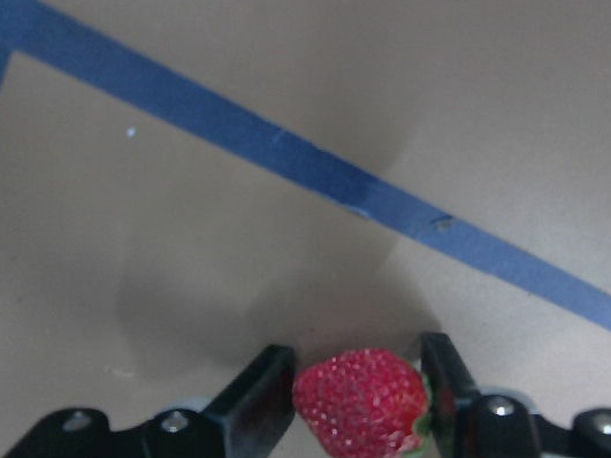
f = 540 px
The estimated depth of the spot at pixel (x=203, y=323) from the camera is 134 millimetres.
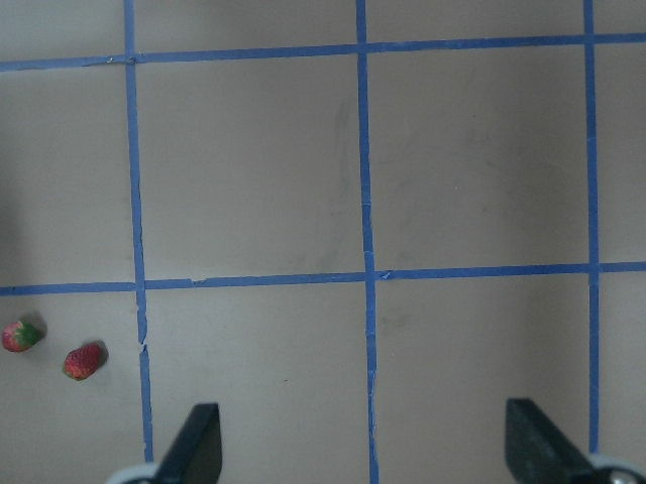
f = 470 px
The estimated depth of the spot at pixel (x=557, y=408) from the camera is 501 millimetres.
